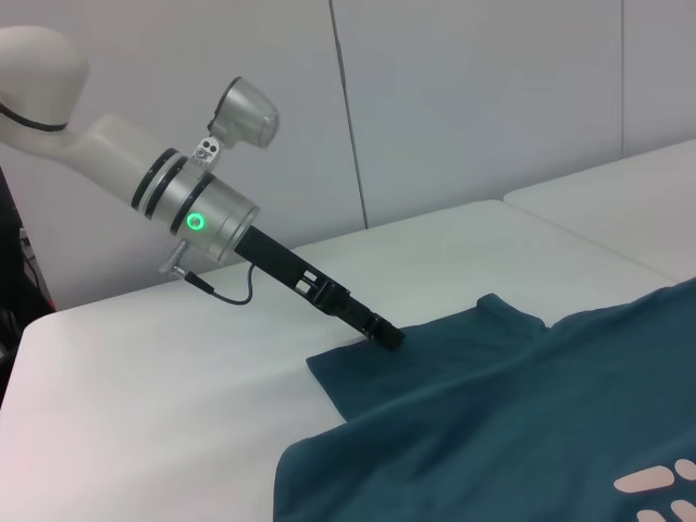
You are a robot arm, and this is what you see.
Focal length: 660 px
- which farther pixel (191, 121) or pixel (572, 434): pixel (191, 121)
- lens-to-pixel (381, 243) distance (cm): 80.3
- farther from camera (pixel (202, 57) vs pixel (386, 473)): pixel (202, 57)
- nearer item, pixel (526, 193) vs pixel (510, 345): pixel (510, 345)
